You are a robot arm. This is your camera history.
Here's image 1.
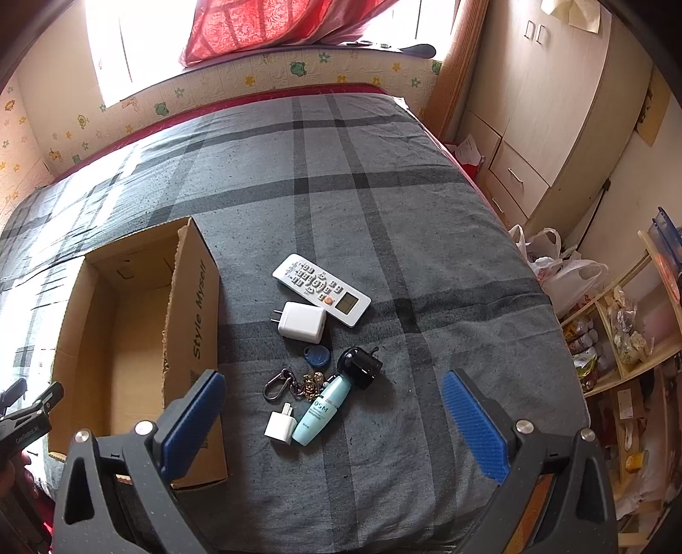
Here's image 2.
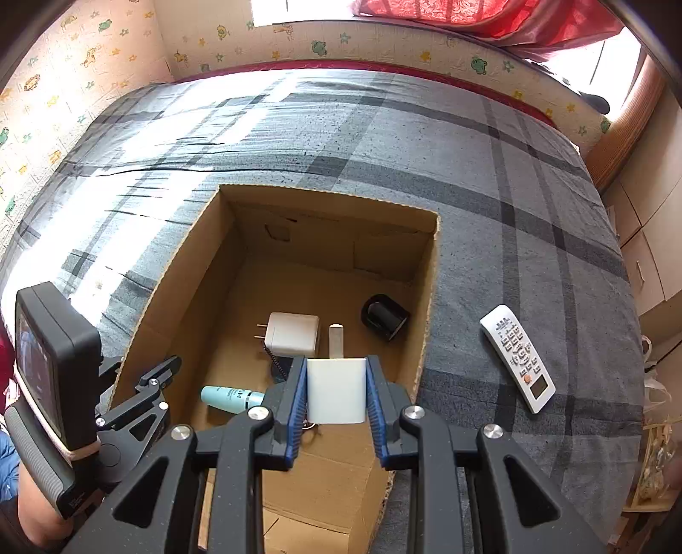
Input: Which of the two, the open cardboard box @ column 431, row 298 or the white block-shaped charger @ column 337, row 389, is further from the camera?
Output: the open cardboard box
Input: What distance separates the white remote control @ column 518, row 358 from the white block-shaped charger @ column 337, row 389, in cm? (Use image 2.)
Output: around 24.5 cm
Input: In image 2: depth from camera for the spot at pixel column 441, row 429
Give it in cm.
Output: around 6.8 cm
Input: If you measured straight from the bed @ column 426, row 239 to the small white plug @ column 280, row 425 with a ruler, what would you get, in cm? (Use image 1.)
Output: around 34.1 cm
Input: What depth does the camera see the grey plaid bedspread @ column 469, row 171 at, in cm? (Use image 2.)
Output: around 39.2 cm
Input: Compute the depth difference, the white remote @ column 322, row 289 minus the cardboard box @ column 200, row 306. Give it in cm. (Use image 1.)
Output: around 5.9 cm
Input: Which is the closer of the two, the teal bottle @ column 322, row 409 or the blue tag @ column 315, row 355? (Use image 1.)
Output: the teal bottle
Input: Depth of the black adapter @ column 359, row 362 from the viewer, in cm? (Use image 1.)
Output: around 26.8 cm
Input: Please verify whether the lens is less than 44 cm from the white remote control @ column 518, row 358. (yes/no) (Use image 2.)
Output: yes
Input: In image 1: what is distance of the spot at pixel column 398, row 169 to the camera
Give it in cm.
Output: around 50.0 cm
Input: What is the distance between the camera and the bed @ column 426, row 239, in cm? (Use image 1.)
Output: around 39.9 cm
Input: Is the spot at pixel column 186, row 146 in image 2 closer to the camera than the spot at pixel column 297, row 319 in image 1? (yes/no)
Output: no
